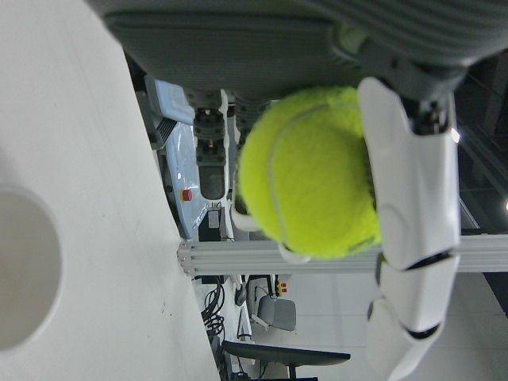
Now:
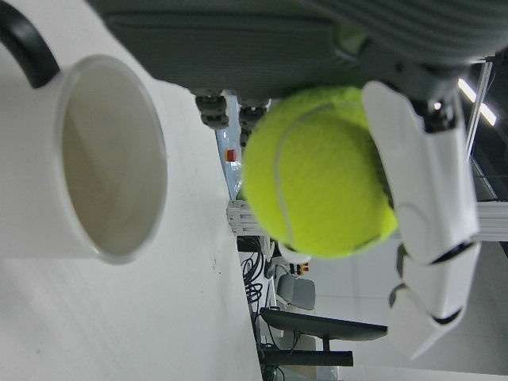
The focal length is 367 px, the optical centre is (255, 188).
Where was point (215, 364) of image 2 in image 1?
out of view
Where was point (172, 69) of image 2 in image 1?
on the gripper
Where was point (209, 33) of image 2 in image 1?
on the gripper
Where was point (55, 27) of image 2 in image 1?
out of view
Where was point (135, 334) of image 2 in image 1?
out of view
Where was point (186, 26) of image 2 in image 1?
on the gripper
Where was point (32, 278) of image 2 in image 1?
out of view
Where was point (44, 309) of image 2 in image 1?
out of view
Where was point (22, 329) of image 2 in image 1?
out of view
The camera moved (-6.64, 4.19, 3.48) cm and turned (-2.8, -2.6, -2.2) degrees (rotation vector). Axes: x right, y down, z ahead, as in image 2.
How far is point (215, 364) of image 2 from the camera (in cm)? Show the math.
In image 1: out of view, so can't triangulate
Depth ≈ 60.6 cm
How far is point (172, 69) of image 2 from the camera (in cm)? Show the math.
In image 1: it moves with the camera, so can't triangulate
Depth ≈ 9.1 cm
